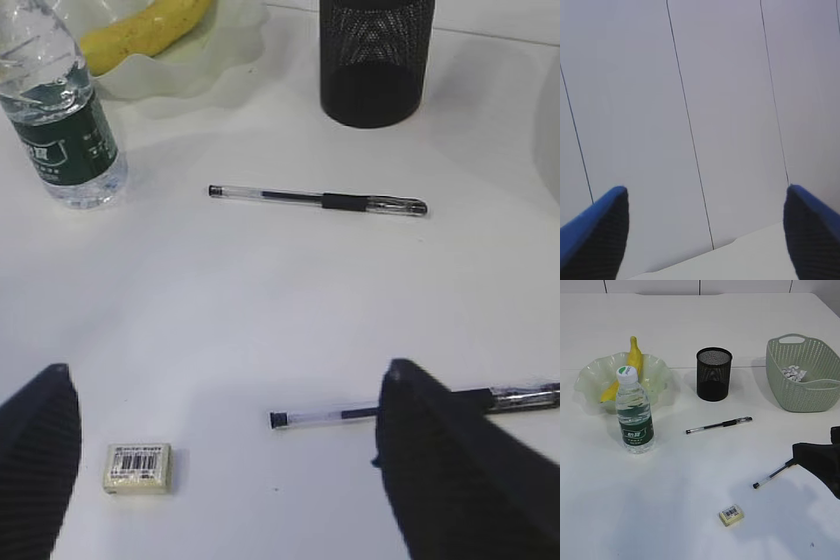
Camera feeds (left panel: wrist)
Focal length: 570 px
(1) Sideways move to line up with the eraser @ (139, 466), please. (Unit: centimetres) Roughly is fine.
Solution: left 4cm
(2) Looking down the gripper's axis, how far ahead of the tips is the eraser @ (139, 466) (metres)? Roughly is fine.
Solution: 0.12m
